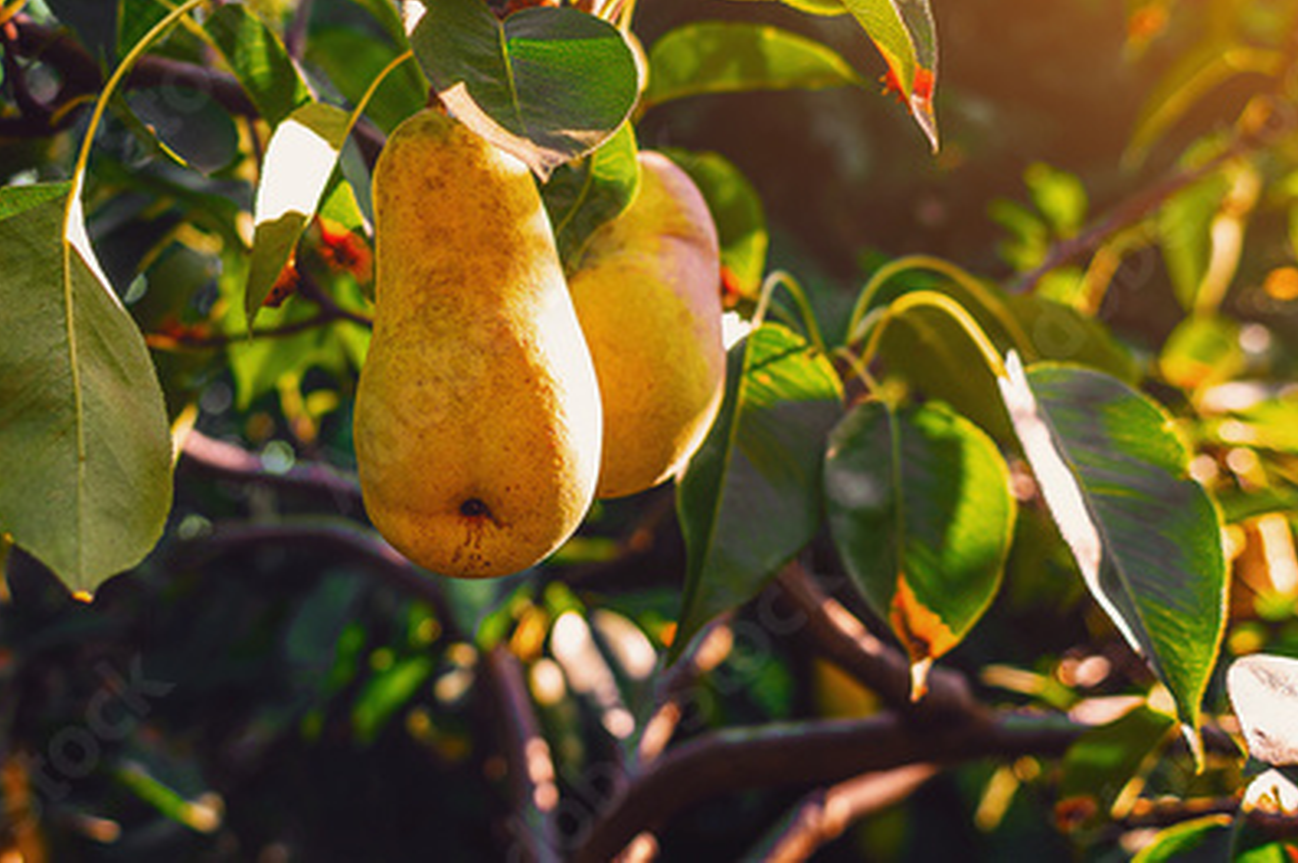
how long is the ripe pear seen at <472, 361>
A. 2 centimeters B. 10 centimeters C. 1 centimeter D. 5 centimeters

B

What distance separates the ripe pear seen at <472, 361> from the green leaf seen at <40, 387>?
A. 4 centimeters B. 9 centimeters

B

